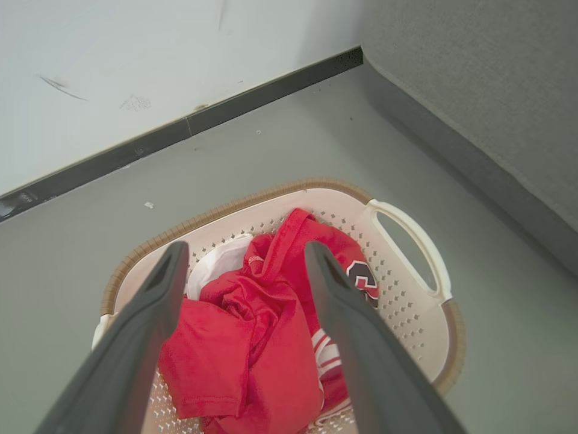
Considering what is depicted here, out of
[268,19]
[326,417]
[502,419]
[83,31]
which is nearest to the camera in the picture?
[326,417]

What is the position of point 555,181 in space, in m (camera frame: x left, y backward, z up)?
(-0.286, -0.337, 0.039)

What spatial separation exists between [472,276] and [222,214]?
0.359 metres

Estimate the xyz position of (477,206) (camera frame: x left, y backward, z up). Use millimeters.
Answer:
(-295, -492, 17)

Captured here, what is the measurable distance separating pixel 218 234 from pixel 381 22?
376mm

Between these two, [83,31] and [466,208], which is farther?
[466,208]

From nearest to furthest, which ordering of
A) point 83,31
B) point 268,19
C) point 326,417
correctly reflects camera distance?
1. point 326,417
2. point 83,31
3. point 268,19

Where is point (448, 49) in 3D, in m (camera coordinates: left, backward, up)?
(-0.191, -0.363, 0.202)

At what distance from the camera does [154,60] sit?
0.393 meters

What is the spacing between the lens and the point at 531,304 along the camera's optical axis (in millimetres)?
423

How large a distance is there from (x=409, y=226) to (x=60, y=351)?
1.430 feet

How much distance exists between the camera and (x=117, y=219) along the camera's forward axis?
0.440 metres

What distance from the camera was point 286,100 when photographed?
0.592 metres

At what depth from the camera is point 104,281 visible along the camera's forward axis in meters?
0.390

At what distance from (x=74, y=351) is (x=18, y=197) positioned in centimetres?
27.5

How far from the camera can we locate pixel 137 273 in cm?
26.4

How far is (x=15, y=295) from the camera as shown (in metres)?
0.368

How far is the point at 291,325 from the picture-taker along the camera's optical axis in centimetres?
28.0

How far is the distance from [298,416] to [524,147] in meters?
0.368

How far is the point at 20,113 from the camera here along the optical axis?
338 mm

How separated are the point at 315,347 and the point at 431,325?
106 mm

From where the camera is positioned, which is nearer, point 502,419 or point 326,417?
point 326,417
